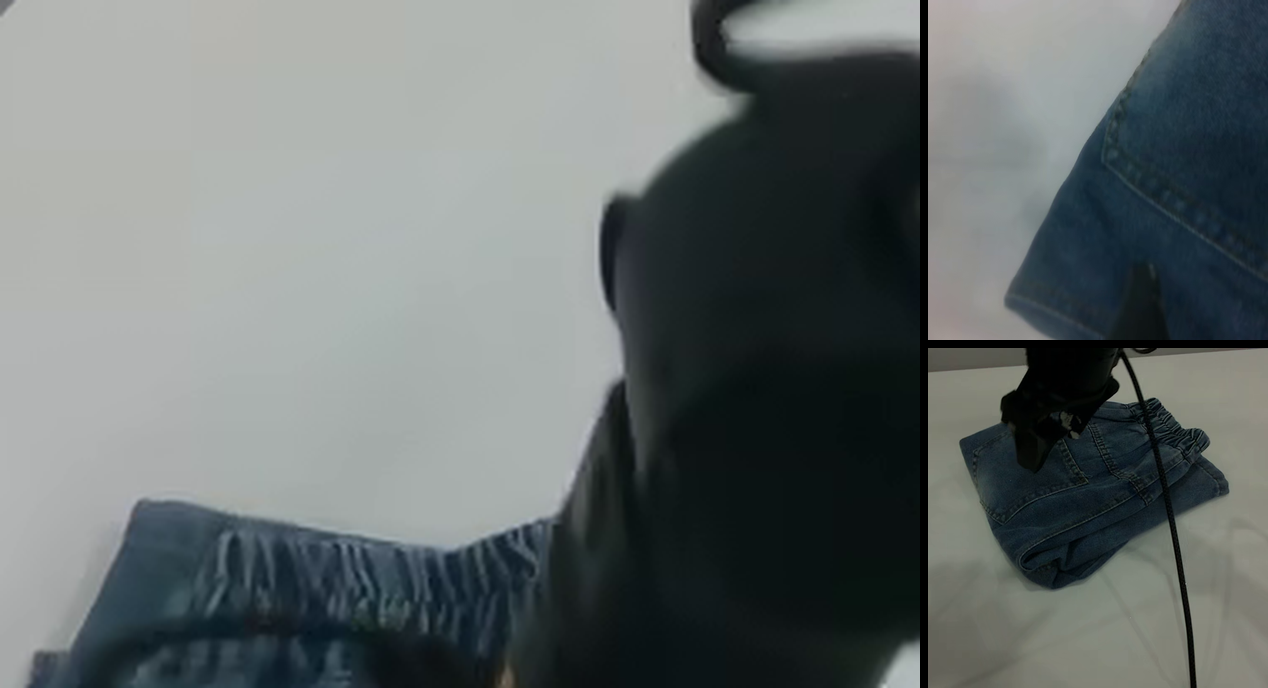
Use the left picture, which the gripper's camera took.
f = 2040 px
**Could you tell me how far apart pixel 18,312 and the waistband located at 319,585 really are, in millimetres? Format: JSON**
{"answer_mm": 159}

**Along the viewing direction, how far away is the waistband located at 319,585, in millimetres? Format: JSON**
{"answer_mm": 652}

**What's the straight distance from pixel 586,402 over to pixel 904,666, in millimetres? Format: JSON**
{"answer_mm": 145}

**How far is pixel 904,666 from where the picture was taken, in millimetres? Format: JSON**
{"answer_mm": 632}

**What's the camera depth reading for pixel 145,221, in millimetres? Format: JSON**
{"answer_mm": 752}

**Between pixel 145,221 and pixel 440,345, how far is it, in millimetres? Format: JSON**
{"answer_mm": 118}

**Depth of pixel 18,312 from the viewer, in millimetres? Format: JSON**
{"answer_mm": 732}

